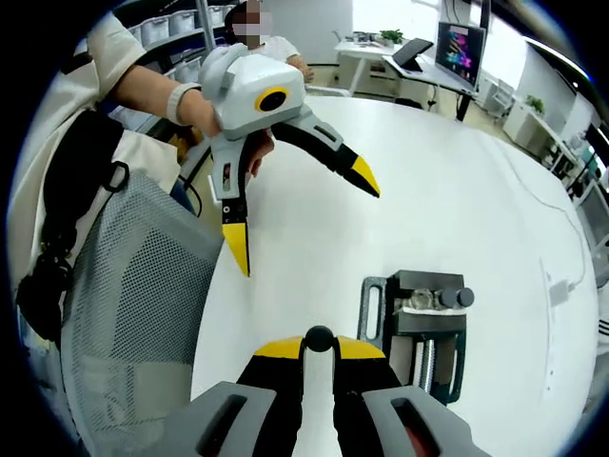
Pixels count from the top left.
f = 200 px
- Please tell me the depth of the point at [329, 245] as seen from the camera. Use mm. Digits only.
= 246
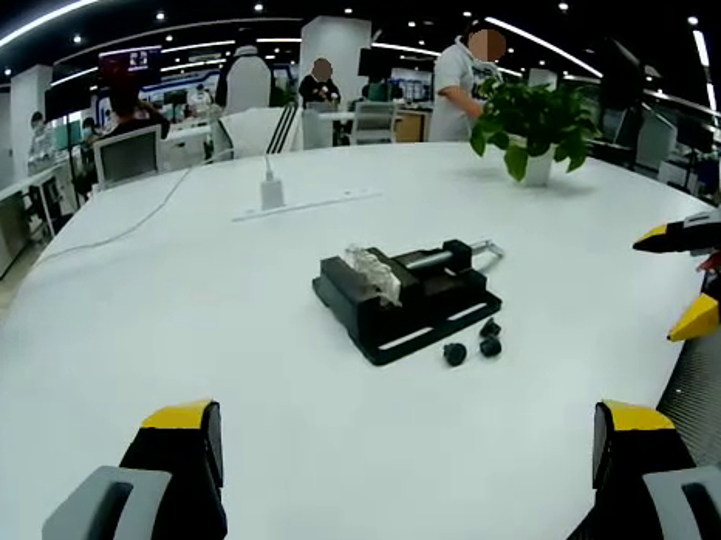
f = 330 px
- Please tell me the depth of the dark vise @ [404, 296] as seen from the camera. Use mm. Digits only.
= 270
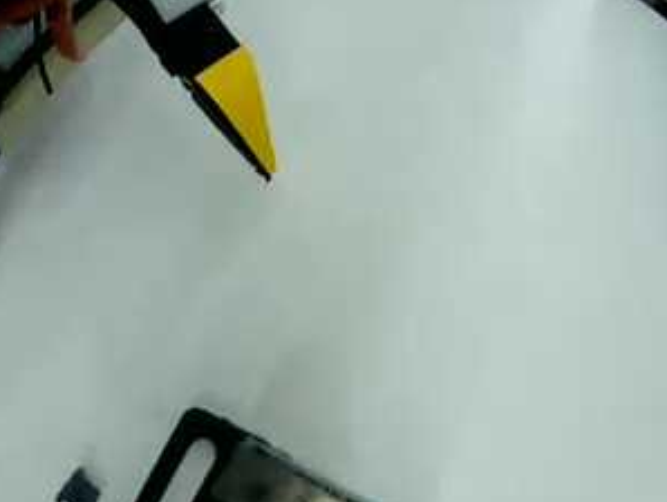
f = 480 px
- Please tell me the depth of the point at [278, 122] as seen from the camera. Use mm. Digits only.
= 239
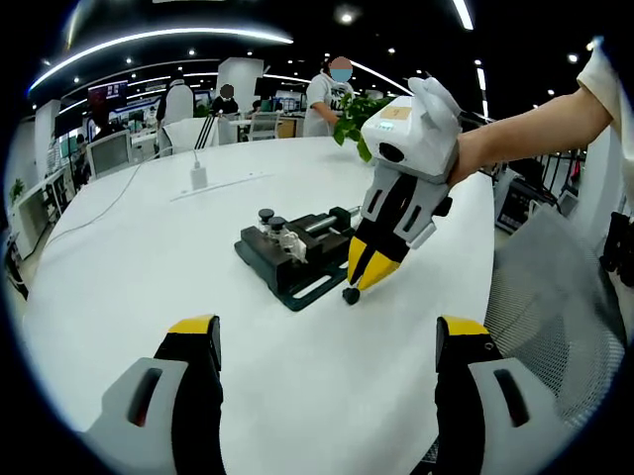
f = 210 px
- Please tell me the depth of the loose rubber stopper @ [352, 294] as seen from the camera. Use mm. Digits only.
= 212
